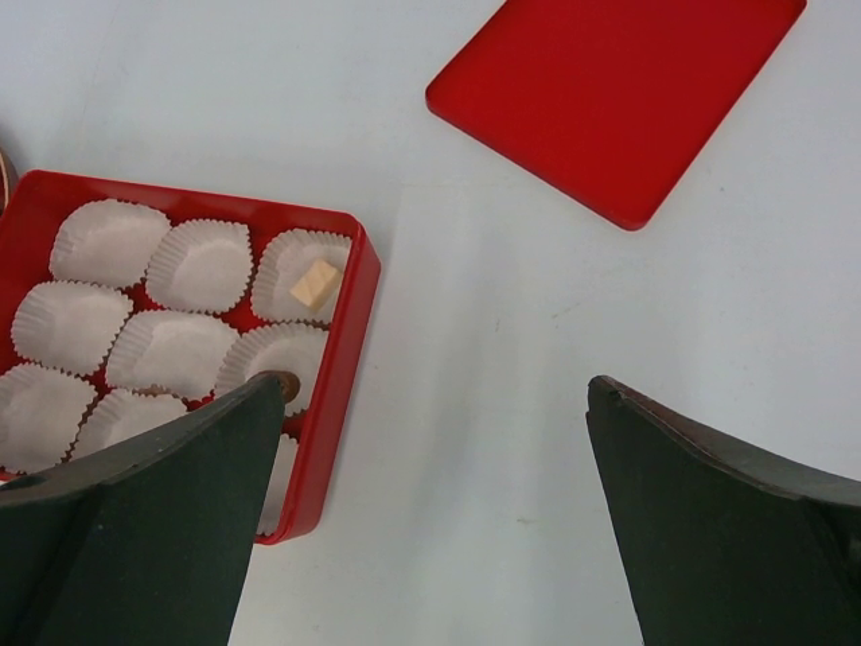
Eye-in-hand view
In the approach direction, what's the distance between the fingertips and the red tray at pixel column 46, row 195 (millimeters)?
Close to 227 mm.
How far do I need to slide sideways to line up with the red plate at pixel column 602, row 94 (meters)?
It's 0.129 m to the right.
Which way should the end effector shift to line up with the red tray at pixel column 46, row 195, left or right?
Going by the photo, left.
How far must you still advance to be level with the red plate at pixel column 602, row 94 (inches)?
12.3 in.
